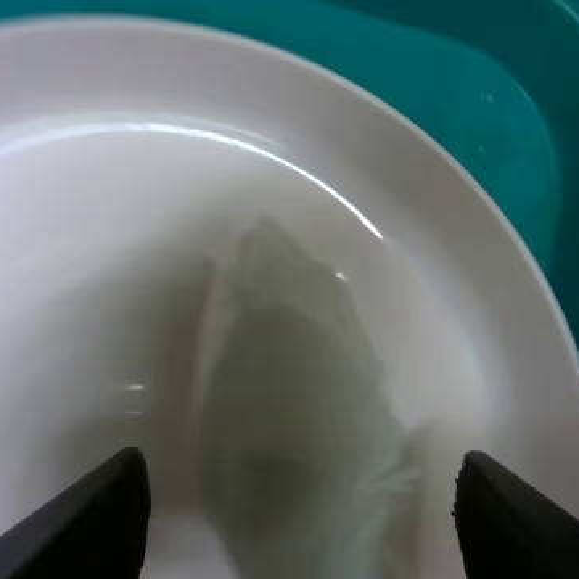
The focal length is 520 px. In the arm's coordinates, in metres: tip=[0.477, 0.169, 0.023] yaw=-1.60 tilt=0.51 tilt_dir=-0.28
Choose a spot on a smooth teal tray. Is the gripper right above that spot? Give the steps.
Smooth teal tray: at (504, 71)
Spot straight below the gripper: (288, 452)
Offset right in the picture: about 0.054 m
Offset up in the picture: about 0.092 m
Picture right, in the arm's axes = (cos(yaw), sin(yaw)) = (cos(-1.60), sin(-1.60)) = (-0.029, -1.000)
Picture up, in the arm's axes = (-sin(yaw), cos(yaw)) = (1.000, -0.029)
Move = offset right * picture right + offset up * picture up = 0.054 * (-0.029, -1.000) + 0.092 * (1.000, -0.029) = (0.090, -0.057) m
Target = tip + move = (0.477, 0.169) + (0.090, -0.057) = (0.567, 0.112) m
Distance to move = sqrt(0.090^2 + (-0.057)^2) = 0.107 m
Lined up (within 0.02 m)? 0.107 >= 0.02, so no
